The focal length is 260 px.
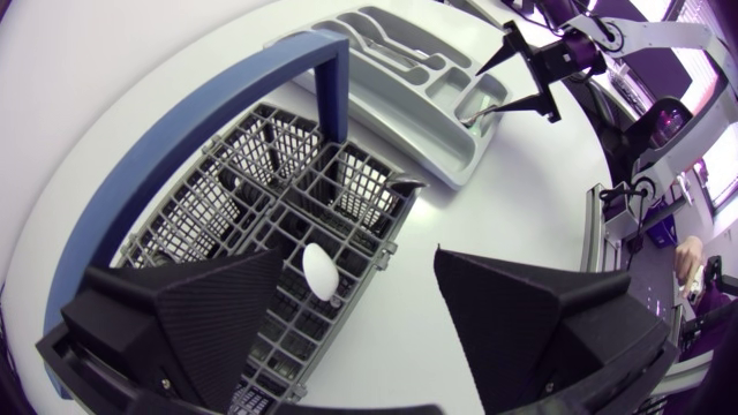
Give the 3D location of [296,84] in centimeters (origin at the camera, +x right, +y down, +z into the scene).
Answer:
(-9.8, -16.5, 38.7)

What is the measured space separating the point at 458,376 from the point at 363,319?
0.126m

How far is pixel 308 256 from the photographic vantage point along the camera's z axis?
10.7cm

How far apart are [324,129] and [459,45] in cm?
54.0

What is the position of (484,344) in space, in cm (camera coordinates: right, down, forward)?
(4.0, 4.9, 6.5)

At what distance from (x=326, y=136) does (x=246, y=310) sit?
136 mm

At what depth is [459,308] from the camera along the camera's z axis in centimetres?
8.4

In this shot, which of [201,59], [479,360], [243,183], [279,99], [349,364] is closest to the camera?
[479,360]

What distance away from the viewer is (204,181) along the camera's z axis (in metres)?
0.164

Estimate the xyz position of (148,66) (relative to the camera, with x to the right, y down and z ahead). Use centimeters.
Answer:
(-45.9, -26.6, 38.6)

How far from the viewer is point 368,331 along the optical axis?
9.10 inches

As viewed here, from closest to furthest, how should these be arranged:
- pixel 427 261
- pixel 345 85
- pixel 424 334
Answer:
pixel 345 85 → pixel 424 334 → pixel 427 261

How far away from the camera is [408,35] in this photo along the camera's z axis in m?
0.463

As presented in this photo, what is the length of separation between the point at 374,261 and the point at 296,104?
291 millimetres

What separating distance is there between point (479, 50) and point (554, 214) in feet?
1.458

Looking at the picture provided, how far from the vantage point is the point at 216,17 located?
1.536ft

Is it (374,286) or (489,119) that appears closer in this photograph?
(374,286)

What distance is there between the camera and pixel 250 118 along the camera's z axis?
0.633ft

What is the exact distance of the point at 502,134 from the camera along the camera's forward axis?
390mm

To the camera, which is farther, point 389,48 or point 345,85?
point 389,48

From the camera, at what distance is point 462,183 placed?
289 millimetres

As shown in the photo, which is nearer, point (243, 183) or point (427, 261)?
point (243, 183)

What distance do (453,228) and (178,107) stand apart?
29.7 centimetres
